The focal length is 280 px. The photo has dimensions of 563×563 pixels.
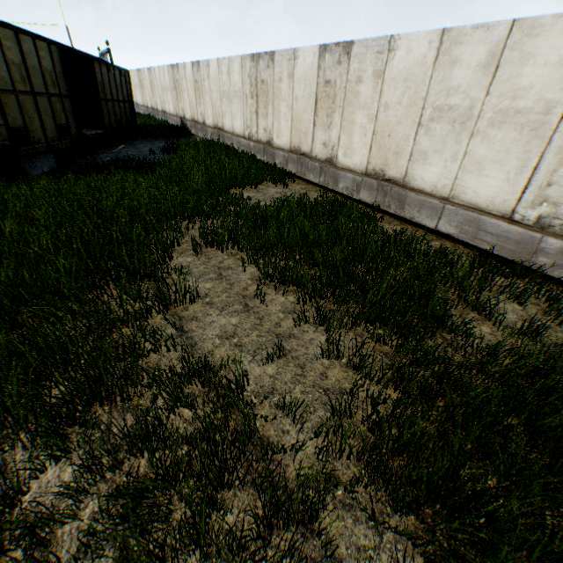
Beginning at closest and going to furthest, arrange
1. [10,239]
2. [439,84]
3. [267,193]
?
[10,239]
[439,84]
[267,193]

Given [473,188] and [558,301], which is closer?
[558,301]

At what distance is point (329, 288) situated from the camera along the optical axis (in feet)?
15.6

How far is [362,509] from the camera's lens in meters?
2.19

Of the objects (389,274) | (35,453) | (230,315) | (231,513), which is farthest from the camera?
(389,274)

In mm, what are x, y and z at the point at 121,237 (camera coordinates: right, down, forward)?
(-3035, -845, 5352)

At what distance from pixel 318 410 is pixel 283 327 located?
127cm

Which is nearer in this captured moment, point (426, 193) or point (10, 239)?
point (10, 239)

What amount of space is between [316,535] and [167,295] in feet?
11.6

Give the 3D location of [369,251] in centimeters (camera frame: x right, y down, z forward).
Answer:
(167, -57, 531)

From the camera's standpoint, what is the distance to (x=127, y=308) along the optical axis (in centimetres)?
416

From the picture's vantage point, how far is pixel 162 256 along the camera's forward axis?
5.09m

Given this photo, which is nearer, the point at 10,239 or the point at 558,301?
the point at 558,301

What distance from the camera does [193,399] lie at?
9.35ft

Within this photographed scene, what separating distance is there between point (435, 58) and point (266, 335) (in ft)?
20.9

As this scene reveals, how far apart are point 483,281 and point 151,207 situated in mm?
6969

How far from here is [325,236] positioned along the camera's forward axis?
6078 millimetres

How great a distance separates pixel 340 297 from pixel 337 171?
18.0ft

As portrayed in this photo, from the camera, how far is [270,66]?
32.4 ft

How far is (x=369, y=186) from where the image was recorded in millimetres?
7777

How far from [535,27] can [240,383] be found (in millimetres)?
6776

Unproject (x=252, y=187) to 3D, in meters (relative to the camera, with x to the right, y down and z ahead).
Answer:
(-0.96, -3.06, 9.19)

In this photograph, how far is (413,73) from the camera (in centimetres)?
603
